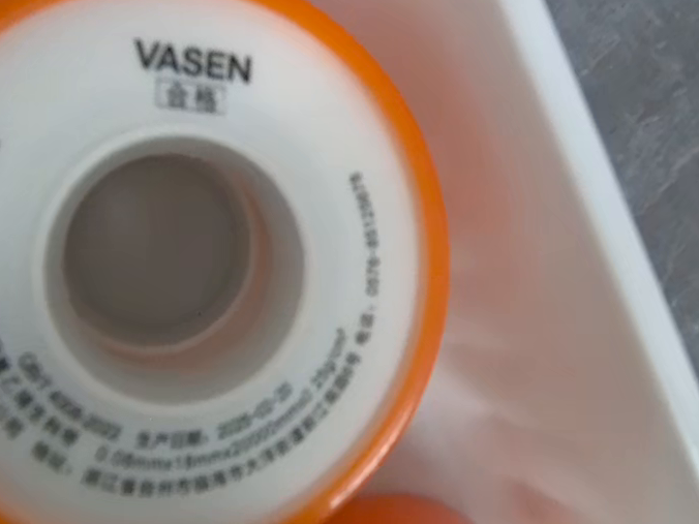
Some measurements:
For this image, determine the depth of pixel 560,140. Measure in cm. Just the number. 8.5
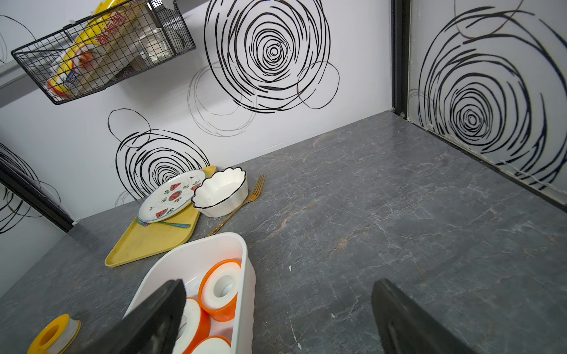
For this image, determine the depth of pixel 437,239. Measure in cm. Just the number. 25.7
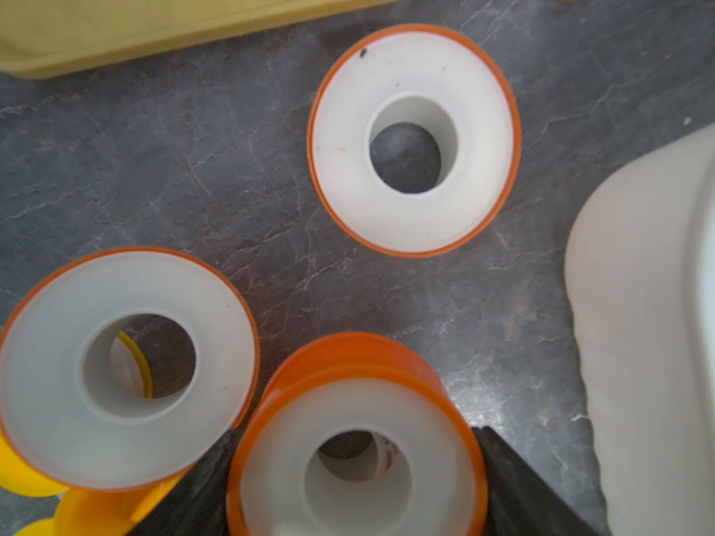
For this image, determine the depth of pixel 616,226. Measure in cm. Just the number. 10.2
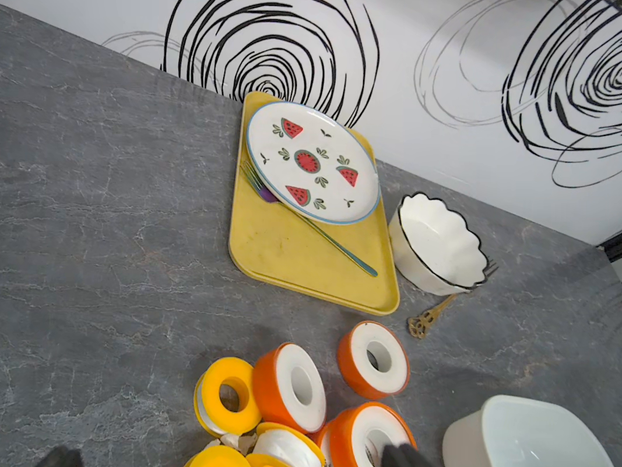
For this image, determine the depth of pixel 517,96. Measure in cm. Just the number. 66.3
